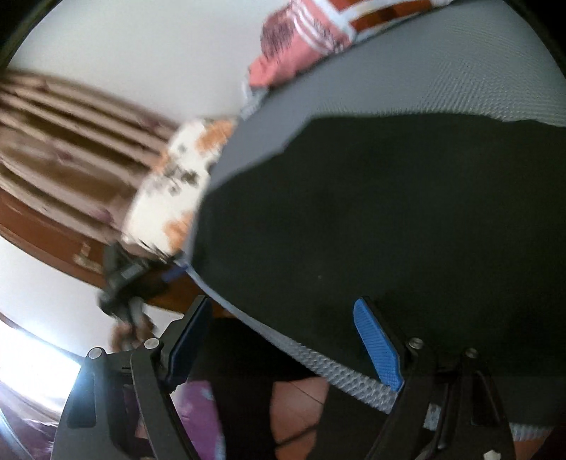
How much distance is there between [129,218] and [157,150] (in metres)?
0.438

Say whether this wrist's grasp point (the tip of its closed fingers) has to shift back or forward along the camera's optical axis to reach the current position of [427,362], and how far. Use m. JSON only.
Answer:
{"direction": "back", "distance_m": 0.072}

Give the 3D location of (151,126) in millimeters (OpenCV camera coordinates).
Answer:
(-699, -611, 904)

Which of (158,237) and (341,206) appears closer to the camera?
(341,206)

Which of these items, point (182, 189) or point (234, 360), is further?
point (182, 189)

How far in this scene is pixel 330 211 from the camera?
0.579ft

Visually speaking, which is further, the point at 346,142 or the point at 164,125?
the point at 164,125

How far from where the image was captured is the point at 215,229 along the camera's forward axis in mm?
333

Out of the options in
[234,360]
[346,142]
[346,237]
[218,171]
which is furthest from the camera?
[218,171]

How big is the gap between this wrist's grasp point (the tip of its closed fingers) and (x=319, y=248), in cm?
6.1

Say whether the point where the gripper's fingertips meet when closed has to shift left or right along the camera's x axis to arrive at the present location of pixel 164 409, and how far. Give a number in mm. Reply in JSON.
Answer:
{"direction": "left", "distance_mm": 35}

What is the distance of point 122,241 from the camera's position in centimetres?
91.3

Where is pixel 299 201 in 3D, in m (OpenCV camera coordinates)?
(0.017, -0.037, 0.209)

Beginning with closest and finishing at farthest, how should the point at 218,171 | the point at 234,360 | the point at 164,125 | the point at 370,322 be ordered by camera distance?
the point at 370,322 → the point at 234,360 → the point at 218,171 → the point at 164,125

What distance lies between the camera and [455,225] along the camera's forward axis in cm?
9.5

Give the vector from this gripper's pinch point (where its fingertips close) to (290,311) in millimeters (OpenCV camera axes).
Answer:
(7, 23, 48)

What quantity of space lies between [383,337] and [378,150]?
144 mm

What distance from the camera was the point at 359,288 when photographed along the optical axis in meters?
0.136

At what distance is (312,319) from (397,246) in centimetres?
8.1

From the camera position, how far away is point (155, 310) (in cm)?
106.3

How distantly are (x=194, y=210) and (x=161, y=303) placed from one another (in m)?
0.764

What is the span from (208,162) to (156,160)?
47.9 centimetres

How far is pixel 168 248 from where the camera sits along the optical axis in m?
0.690

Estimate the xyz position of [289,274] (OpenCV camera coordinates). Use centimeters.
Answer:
(0.7, 3.1, 19.1)

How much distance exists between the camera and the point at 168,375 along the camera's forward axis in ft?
0.198

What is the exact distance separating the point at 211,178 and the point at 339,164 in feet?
1.900

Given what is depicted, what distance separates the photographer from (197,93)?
73.7cm
